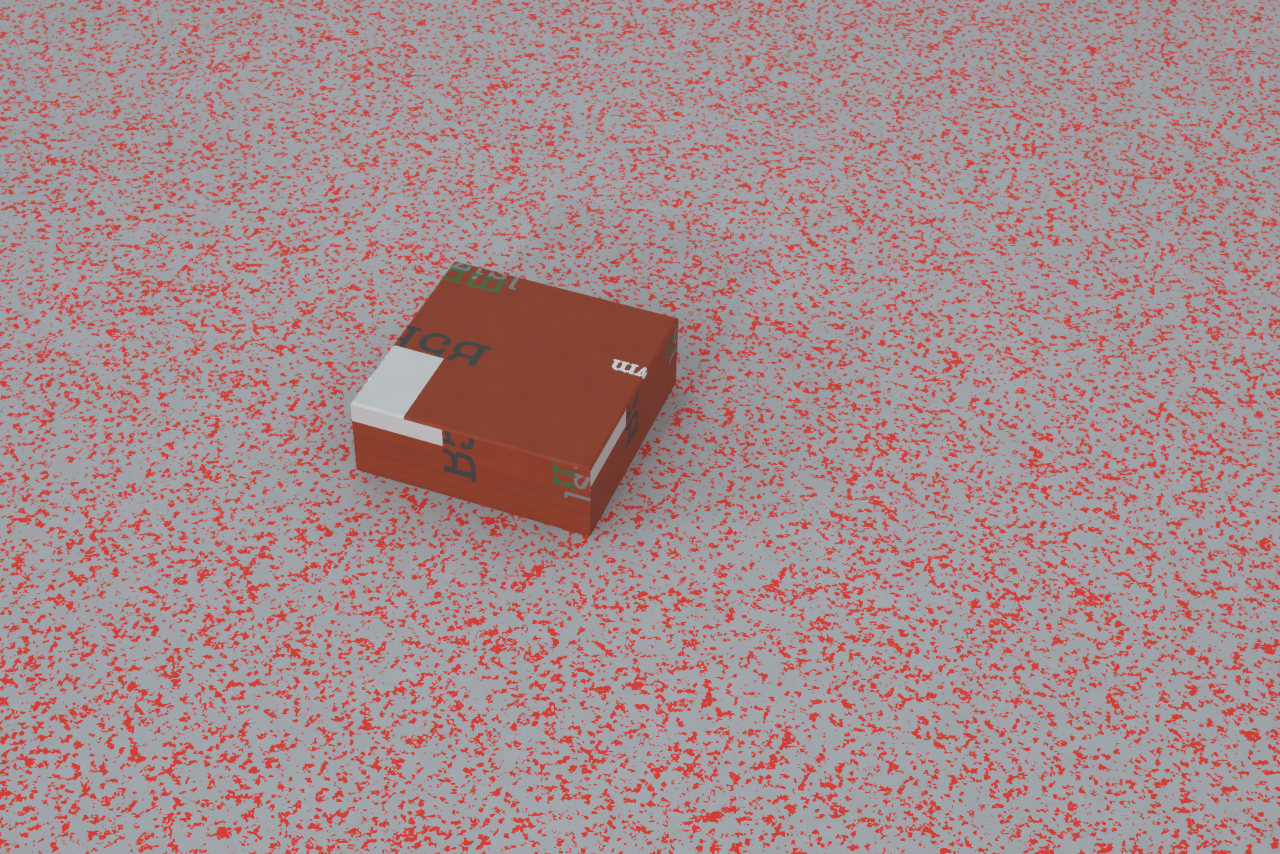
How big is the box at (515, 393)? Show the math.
True size ≈ 8.5 cm
Edge pixels: (385, 356), (648, 431)
Size in the image = √((648 - 385)² + (431 - 356)²) = 273 px
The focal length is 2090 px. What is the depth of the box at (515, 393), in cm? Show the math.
Depth = focal length × true size / size in the image = 2090 × 8.5 / 273 = 65.1 cm
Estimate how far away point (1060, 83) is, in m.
0.822
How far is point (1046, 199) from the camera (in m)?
0.765
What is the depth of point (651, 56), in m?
0.830
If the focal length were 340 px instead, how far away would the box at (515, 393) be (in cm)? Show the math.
Depth = focal length × true size / size in the image = 340 × 8.5 / 273 = 10.6 cm
